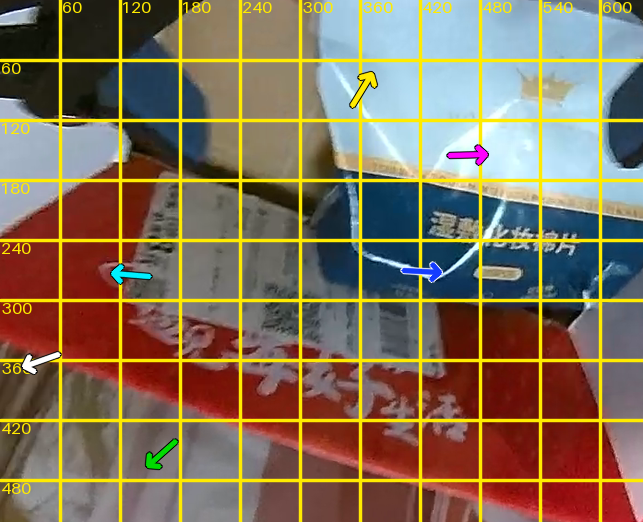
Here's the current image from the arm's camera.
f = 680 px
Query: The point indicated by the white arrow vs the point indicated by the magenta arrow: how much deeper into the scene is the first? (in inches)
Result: The additional distance from the camera to the point indicated by the white arrow, beyond the point indicated by the magenta arrow, is 6.2 inches.
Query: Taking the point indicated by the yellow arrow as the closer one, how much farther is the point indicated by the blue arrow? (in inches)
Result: Seen from the camera, the point indicated by the blue arrow lies further off than the point indicated by the yellow arrow by about 1.5 inches.
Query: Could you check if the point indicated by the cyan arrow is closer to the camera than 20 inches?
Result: Yes.
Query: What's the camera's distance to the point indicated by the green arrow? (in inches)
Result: The point indicated by the green arrow is at a depth of 15.5 inches.
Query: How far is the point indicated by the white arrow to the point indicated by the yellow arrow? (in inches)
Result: The actual distance between the point indicated by the white arrow and the point indicated by the yellow arrow is close to 11.4 inches.
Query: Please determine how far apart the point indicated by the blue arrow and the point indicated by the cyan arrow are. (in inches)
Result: The vector from the point indicated by the blue arrow to the point indicated by the cyan arrow has a length of 4.9 inches.
